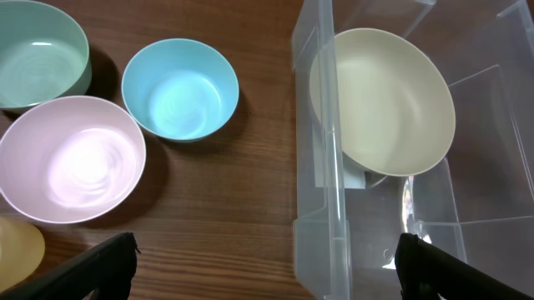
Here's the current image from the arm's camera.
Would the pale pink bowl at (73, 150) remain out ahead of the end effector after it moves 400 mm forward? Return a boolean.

False

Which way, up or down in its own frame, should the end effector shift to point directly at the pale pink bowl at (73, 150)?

Down

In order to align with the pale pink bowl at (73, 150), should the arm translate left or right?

left

